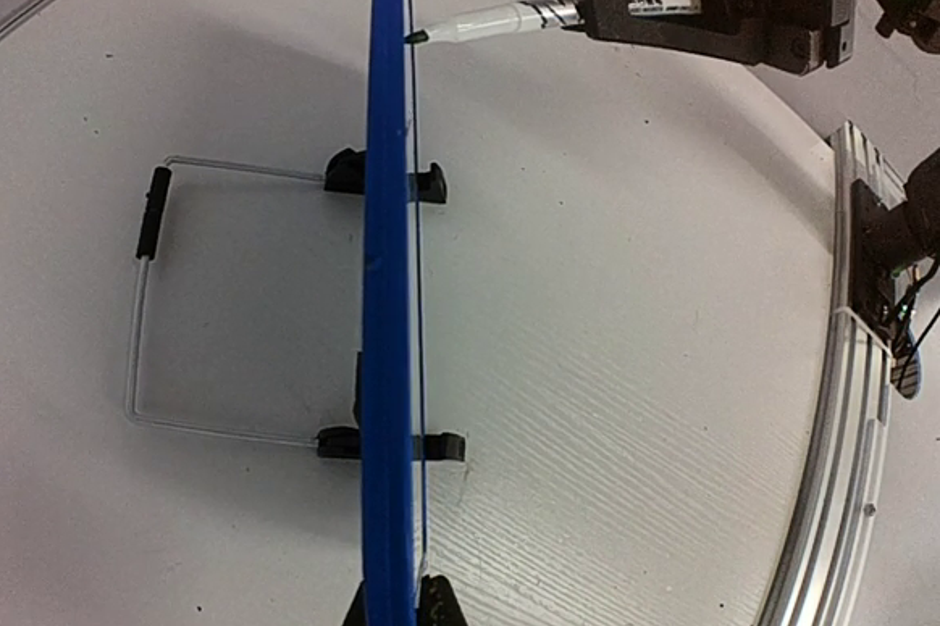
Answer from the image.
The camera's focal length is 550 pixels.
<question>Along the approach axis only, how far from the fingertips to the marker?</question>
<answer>approximately 12.6 centimetres</answer>
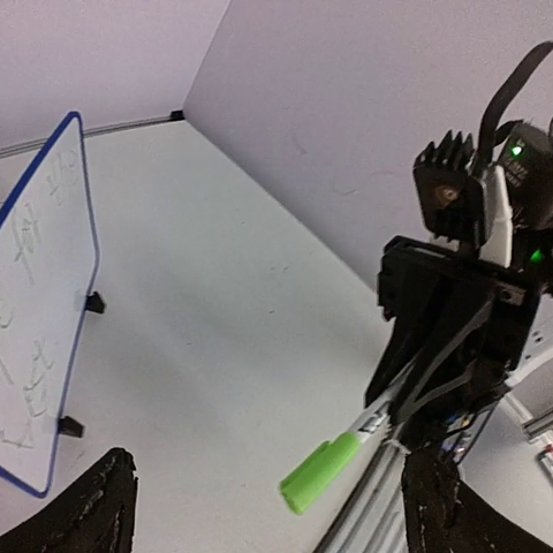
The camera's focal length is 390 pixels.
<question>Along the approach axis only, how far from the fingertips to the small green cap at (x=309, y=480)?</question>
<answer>approximately 2.4 centimetres</answer>
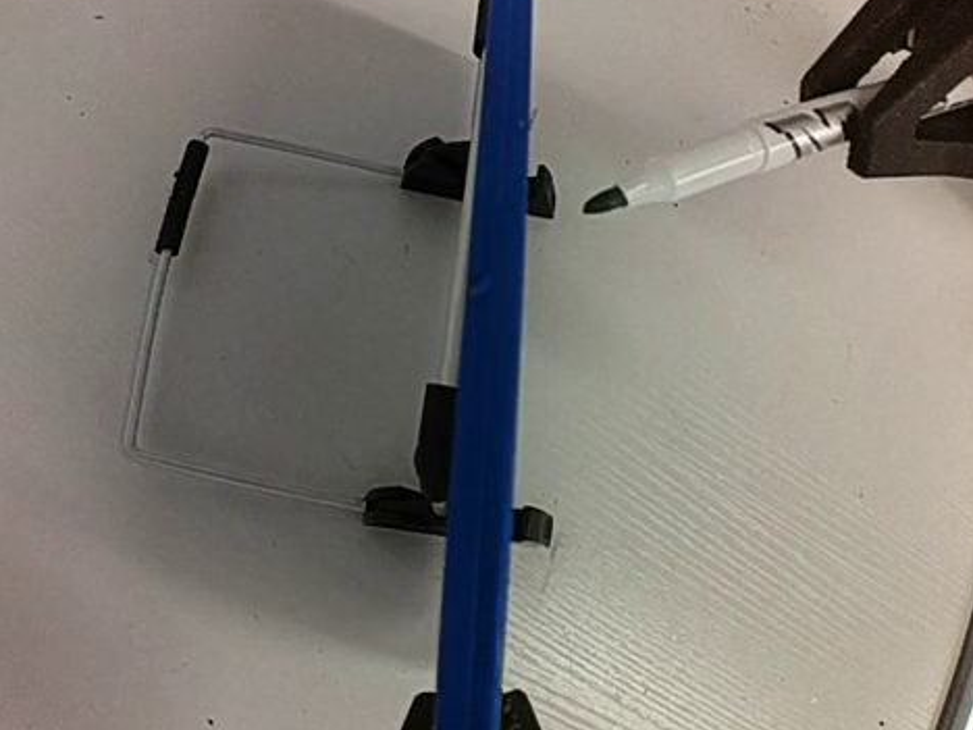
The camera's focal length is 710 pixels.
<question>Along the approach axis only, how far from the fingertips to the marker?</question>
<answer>approximately 6.2 centimetres</answer>
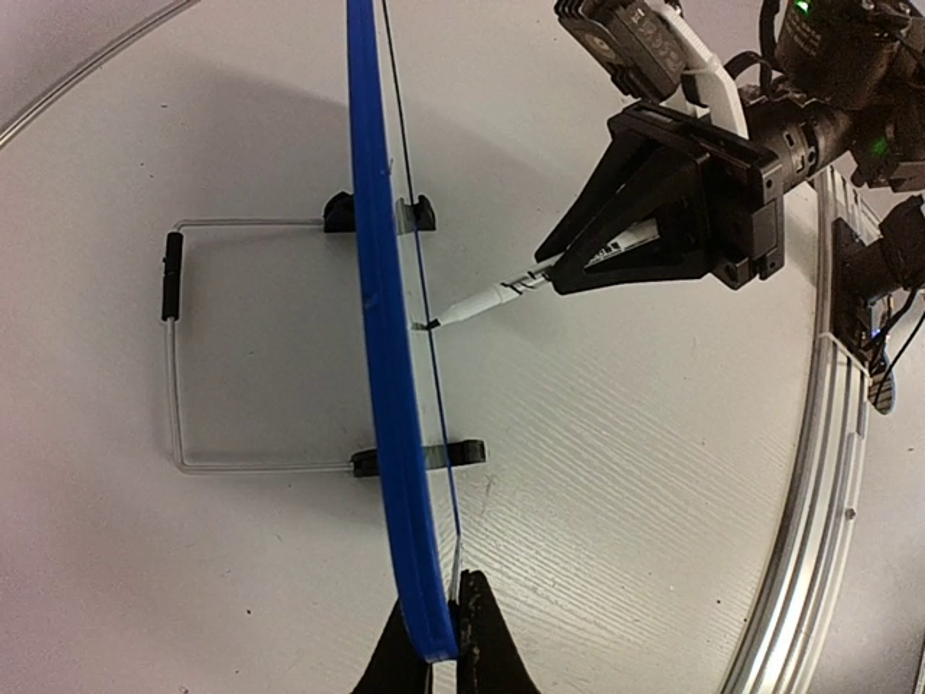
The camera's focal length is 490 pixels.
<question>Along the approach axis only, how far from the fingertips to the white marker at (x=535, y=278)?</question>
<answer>approximately 14.3 centimetres</answer>
